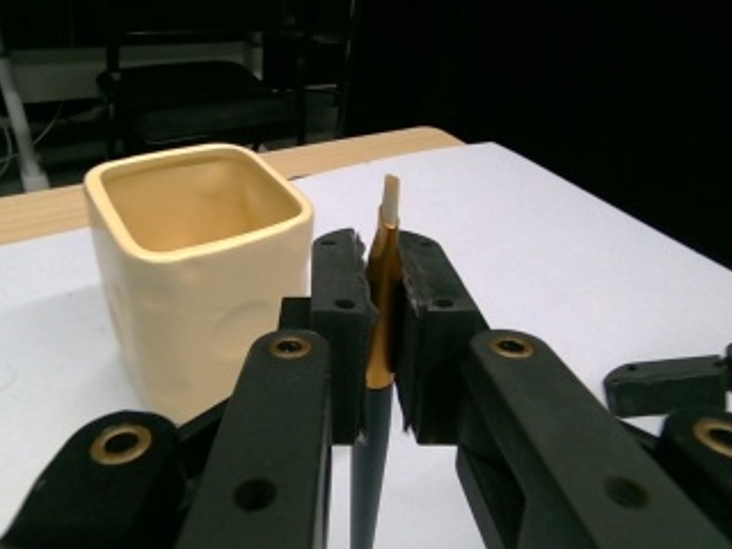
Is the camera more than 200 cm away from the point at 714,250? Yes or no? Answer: No
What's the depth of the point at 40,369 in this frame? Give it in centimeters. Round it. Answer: 26 cm
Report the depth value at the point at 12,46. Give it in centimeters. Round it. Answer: 128 cm
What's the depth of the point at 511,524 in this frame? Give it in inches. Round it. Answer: 3 in
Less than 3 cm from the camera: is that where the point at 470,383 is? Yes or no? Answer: No
